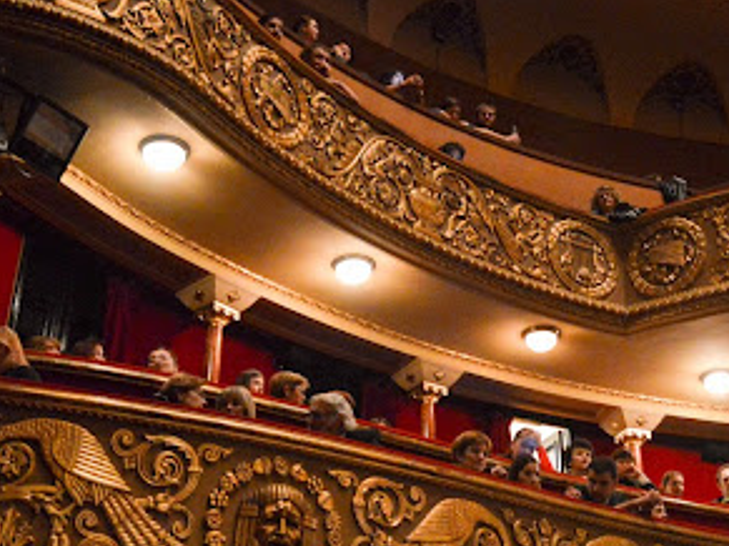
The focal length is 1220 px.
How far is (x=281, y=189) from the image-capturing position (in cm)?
796

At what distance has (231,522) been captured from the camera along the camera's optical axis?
4945 mm

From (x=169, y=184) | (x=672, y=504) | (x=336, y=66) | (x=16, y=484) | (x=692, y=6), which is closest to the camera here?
(x=16, y=484)

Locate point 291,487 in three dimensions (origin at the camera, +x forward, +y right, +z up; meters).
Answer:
(5.12, -0.29, -0.87)

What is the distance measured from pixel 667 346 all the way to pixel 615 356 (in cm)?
45

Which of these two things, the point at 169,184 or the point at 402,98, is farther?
the point at 402,98

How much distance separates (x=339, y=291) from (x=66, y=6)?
3.34 metres

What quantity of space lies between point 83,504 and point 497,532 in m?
1.87

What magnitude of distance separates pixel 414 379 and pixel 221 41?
3524 mm

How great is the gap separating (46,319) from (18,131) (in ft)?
8.31

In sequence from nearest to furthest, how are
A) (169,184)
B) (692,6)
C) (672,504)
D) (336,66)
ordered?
1. (672,504)
2. (169,184)
3. (336,66)
4. (692,6)

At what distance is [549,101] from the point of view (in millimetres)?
12688

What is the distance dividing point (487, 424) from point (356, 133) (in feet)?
10.6

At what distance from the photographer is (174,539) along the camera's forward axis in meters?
4.79

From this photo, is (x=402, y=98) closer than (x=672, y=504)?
No

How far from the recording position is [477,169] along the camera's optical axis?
974cm

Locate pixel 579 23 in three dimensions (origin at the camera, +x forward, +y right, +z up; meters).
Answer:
(12.26, 2.20, 2.55)

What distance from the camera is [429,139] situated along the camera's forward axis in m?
10.3

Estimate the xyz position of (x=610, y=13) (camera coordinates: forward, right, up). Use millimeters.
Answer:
(12163, 2499, 2640)

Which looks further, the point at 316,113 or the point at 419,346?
the point at 419,346

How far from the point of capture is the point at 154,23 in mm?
6966

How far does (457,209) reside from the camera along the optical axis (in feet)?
30.0

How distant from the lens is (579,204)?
433 inches
